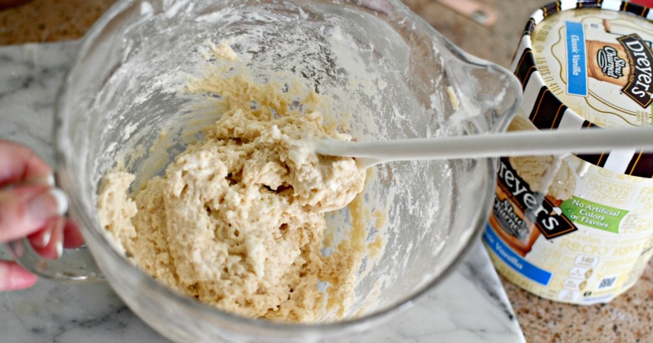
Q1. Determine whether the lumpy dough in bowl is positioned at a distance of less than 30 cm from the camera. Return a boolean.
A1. False

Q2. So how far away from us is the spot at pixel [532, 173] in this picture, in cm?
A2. 49.2

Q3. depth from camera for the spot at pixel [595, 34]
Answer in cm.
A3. 50.1

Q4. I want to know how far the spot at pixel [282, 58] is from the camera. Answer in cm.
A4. 52.8

